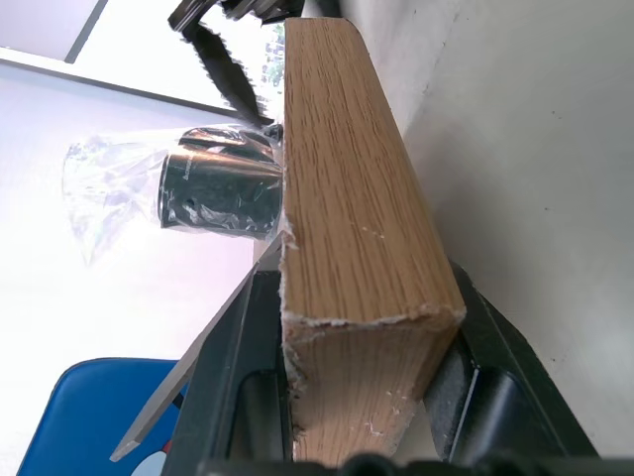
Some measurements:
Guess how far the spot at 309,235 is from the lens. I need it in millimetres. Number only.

66

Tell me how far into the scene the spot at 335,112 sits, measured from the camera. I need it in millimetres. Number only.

92

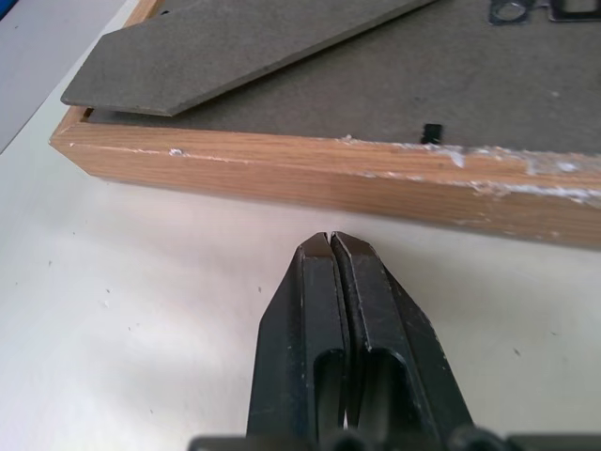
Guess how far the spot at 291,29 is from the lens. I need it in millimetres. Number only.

115

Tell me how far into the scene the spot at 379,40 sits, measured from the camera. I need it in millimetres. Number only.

110

